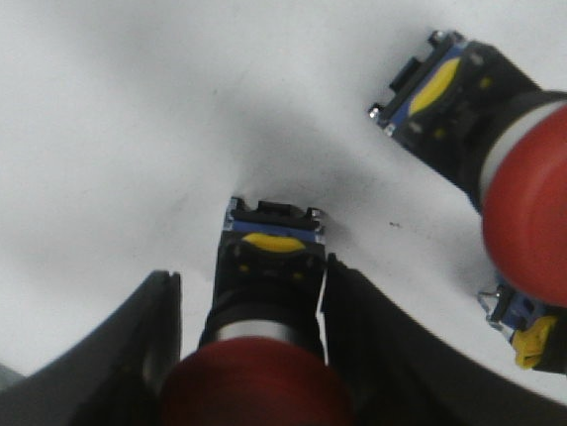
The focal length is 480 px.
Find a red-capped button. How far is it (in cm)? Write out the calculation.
Pixel: (242, 392)
Endpoints: (161, 394), (346, 394)
Size in pixels = 346 - 161 = 185 px
True size ≈ 3.6 cm
Depth = focal length · true size / size in pixels = 480 · 3.6 / 185 = 9.3 cm
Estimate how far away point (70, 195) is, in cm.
15.7
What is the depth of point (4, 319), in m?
0.175
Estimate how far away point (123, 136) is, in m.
0.149
